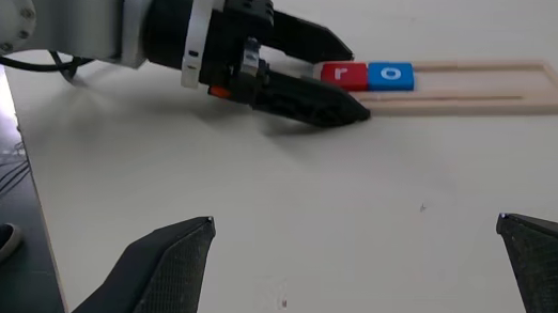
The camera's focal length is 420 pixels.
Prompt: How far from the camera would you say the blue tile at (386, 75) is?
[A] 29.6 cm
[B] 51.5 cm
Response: A

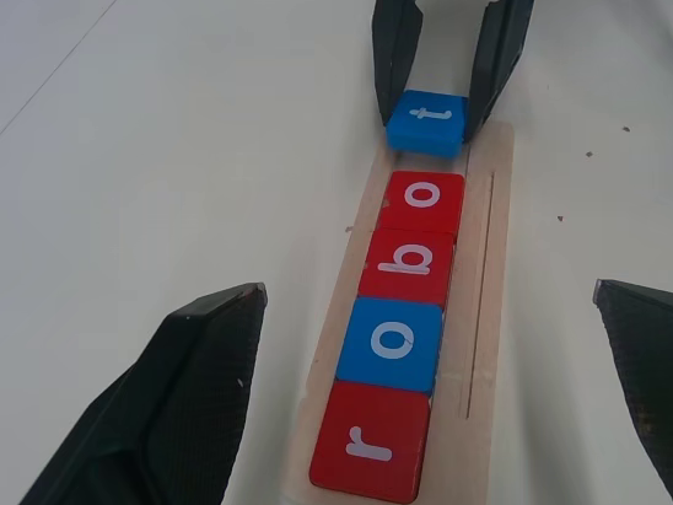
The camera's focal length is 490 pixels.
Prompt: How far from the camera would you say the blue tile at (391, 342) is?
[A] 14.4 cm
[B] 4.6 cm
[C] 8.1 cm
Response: A

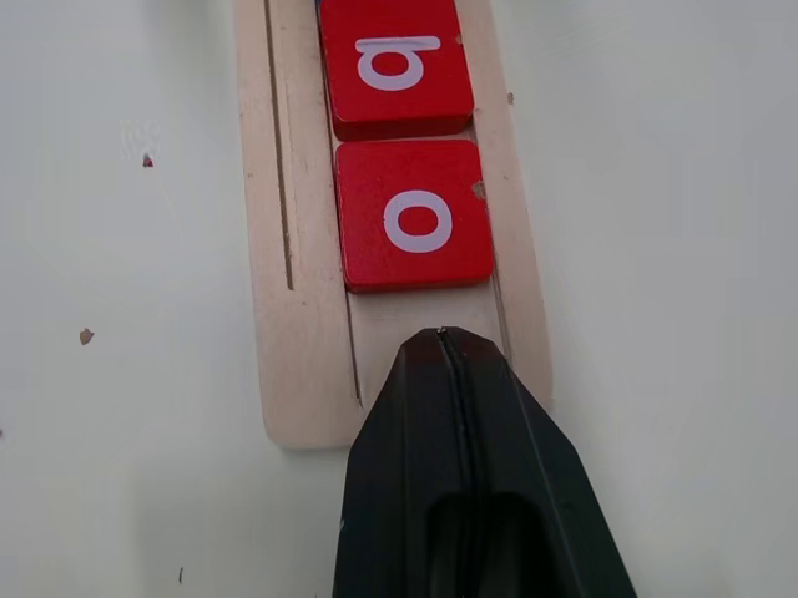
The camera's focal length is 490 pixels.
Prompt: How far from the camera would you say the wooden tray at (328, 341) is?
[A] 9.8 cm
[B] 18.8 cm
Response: A

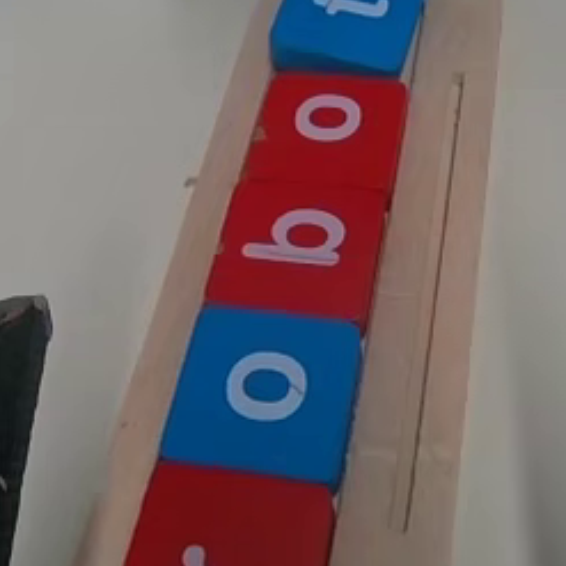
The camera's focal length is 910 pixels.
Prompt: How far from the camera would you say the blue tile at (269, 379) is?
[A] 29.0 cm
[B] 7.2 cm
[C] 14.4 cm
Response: C

